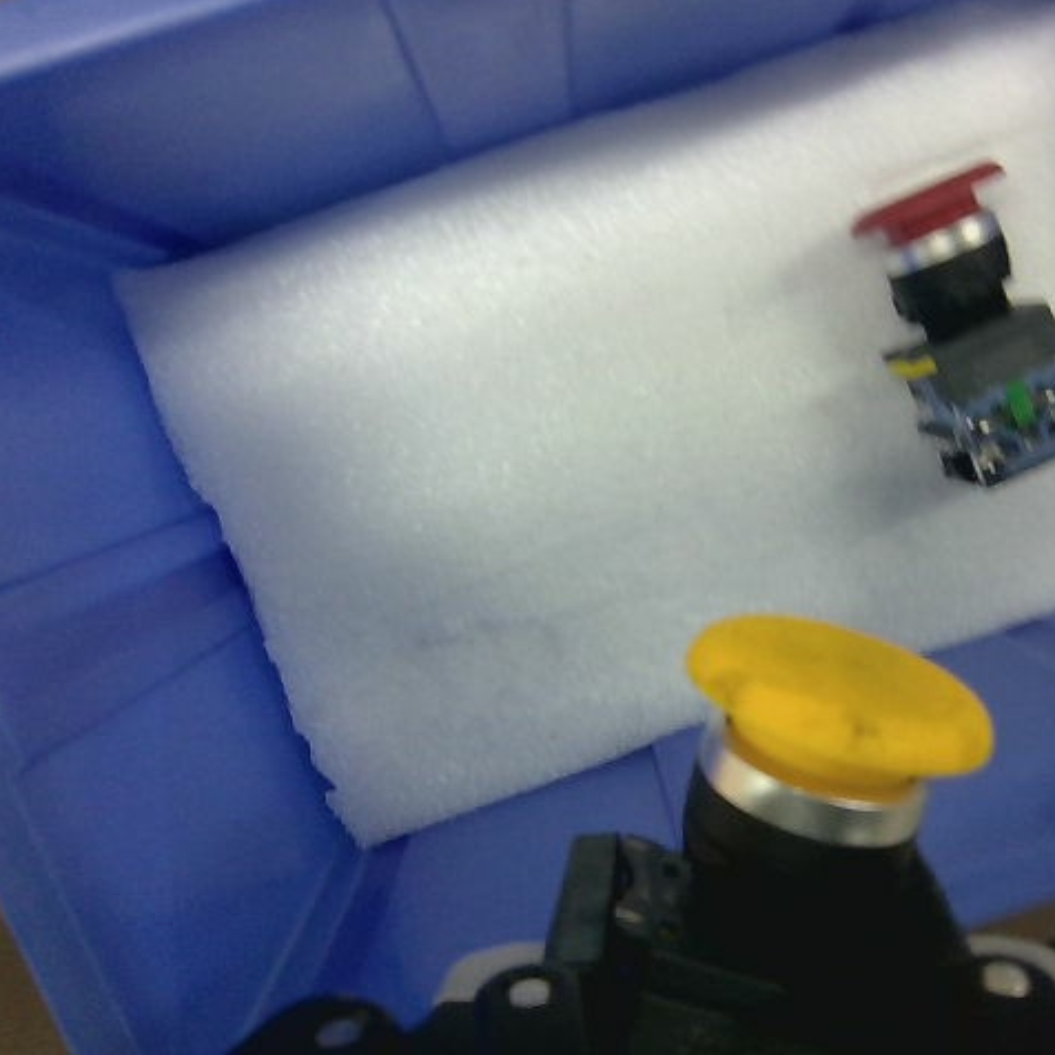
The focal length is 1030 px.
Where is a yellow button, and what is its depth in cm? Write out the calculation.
Position in the image: (841, 712)
Edges: (687, 662), (984, 761)
Apparent size = √((984 - 687)² + (761 - 662)²) = 313 px
Real size ≈ 4.3 cm
Depth = focal length · real size / apparent size = 1030 · 4.3 / 313 = 14.2 cm
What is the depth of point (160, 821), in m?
0.21
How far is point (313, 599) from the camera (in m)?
0.28
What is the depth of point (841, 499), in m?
0.29
